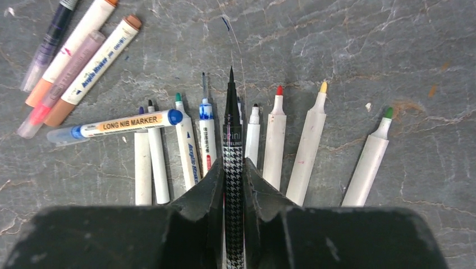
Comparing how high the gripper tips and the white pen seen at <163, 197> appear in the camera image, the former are higher.
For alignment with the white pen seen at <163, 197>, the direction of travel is left.
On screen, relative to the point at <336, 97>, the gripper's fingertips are lower.
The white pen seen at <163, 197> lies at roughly 19.5 cm from the camera.
